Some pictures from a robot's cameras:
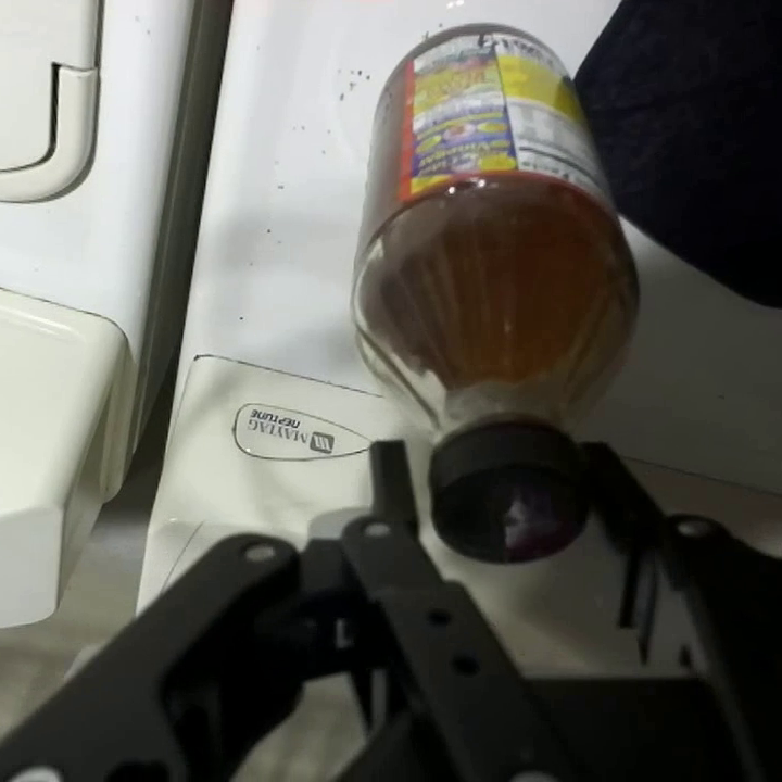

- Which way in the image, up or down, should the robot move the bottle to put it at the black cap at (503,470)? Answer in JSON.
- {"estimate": "down"}
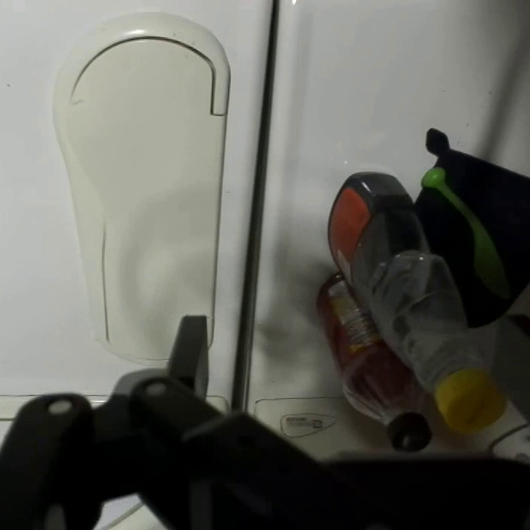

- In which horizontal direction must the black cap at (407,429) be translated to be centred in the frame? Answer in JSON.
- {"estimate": "left"}
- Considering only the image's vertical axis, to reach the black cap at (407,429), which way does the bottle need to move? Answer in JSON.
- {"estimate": "down"}
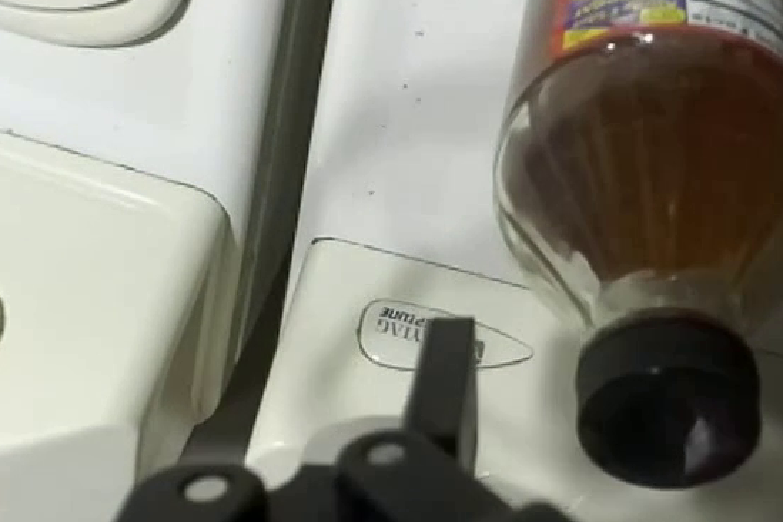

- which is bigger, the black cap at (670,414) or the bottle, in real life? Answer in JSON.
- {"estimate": "bottle"}
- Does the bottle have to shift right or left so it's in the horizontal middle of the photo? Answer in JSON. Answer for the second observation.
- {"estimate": "left"}
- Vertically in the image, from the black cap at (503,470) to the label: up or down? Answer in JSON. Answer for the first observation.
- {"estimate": "up"}
